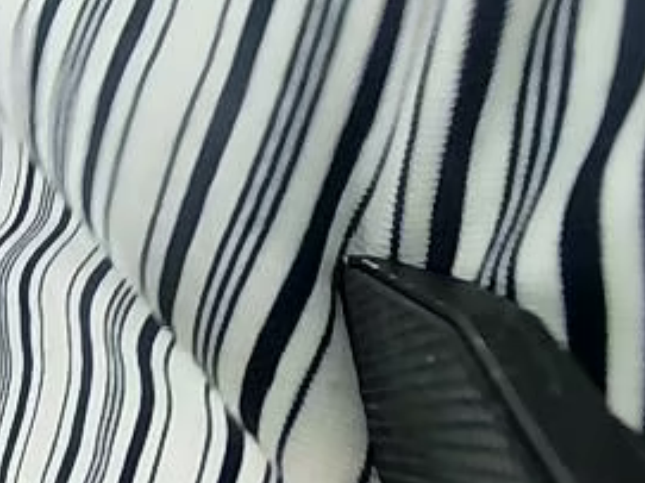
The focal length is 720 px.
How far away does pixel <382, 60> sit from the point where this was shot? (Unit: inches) ~3.7 in
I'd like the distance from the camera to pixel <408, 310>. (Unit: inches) ~3.3 in
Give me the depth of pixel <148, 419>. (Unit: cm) ~11.9 cm
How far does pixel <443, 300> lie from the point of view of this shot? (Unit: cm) ~7.9 cm
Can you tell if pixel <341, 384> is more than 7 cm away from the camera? Yes
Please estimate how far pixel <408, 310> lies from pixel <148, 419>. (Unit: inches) ~2.3 in
